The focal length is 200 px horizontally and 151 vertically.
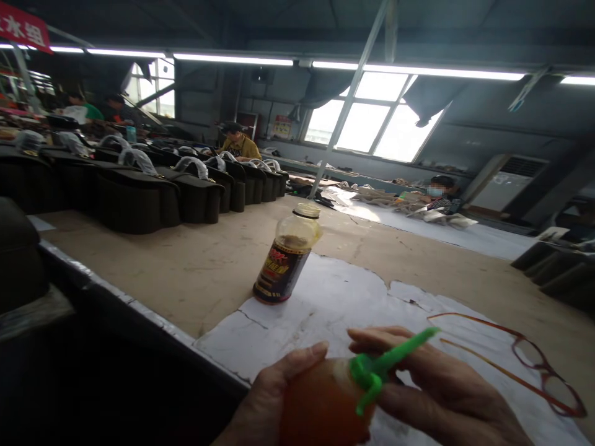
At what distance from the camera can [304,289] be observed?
386 mm

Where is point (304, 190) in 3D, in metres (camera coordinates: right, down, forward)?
(0.039, -0.249, 1.148)

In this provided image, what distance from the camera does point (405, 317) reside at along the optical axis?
0.37 meters

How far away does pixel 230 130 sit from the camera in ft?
6.90

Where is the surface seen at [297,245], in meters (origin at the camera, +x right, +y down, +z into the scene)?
(0.000, 0.043, 0.282)

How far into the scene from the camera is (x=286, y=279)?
309 millimetres

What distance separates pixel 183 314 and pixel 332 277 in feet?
0.97

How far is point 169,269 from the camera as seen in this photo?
368 mm

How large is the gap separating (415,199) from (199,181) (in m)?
1.75

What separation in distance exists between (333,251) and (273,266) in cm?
32.3

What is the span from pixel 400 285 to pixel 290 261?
1.105 ft

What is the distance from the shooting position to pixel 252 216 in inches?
28.14

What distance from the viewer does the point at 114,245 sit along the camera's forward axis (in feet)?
1.33

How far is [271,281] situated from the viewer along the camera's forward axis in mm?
314

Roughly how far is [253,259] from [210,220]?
245 millimetres

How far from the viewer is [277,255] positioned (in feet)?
0.97

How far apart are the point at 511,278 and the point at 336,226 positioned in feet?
1.98

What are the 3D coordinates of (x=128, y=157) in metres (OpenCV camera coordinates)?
(-0.422, -0.216, 0.496)
